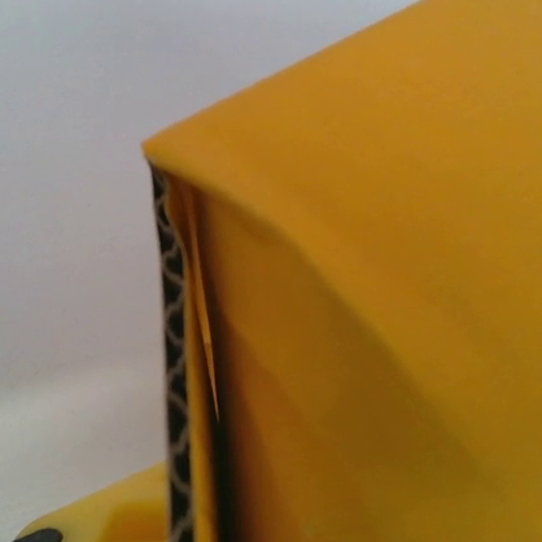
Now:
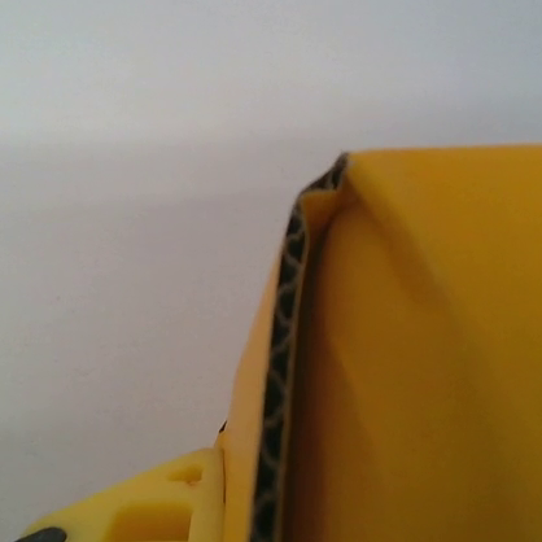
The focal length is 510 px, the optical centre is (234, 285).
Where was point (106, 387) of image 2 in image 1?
[100, 361]
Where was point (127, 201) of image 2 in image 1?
[88, 225]
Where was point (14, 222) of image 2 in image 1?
[12, 252]
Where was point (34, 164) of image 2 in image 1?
[13, 200]
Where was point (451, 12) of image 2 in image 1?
[316, 12]
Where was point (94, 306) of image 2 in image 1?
[81, 309]
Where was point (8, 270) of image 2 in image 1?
[18, 290]
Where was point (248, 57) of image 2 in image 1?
[158, 77]
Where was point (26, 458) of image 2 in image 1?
[62, 411]
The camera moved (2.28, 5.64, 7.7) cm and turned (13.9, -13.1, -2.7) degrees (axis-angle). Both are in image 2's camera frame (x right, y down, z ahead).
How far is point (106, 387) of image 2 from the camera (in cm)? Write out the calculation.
In image 1: (100, 361)
Lens distortion: small
Without the rotation = (100, 361) rotated by (-13.9, 13.1, 2.7) degrees = (209, 486)
Parallax in x = 209 − 106 = 103 px
Pixels from centre = 209 − 234 = -25 px
Depth = (focal length × move right − pixels from centre × move ahead) ÷ parallax = (510 × 2.28 − (-25) × 7.7) ÷ 103 = (1162.8 − (-192.5)) ÷ 103 = 1355.3 ÷ 103 = 13.2 cm
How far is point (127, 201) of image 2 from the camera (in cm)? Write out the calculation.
In image 1: (88, 225)
Lens distortion: small
Without the rotation = (88, 225) rotated by (-13.9, 13.1, 2.7) degrees = (209, 346)
Parallax in y = 346 − 201 = 145 px
Pixels from centre = 346 − 285 = 61 px
Depth = (focal length × move down − pixels from centre × move ahead) ÷ parallax = (510 × 5.64 − 61 × 7.7) ÷ 145 = (2876.4 − 469.7) ÷ 145 = 2406.7 ÷ 145 = 16.6 cm
